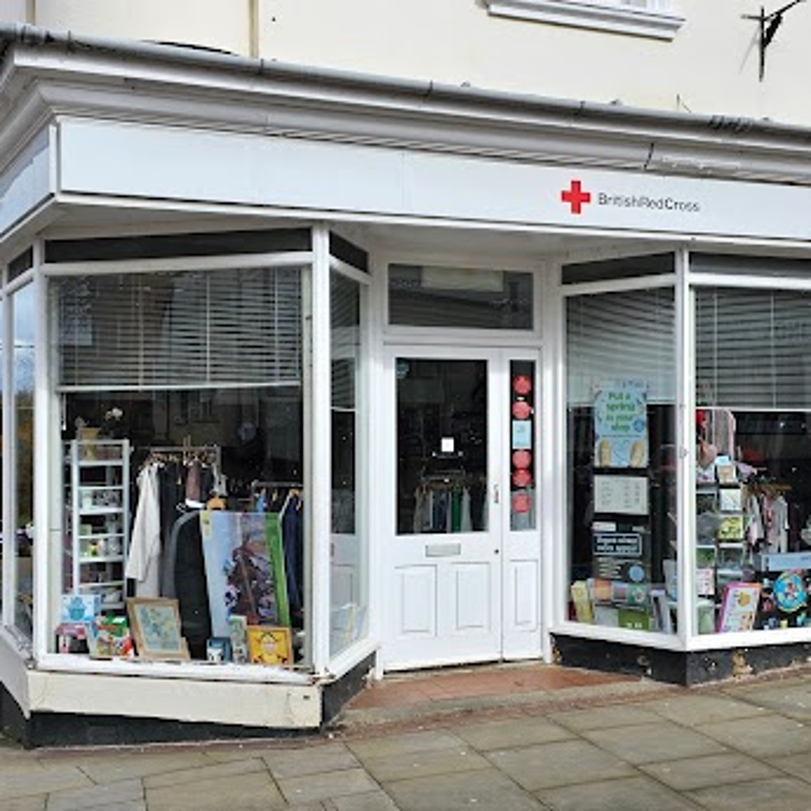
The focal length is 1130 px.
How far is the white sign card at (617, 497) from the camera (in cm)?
818.8
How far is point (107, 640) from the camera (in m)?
7.059
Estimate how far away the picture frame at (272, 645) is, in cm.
696.5
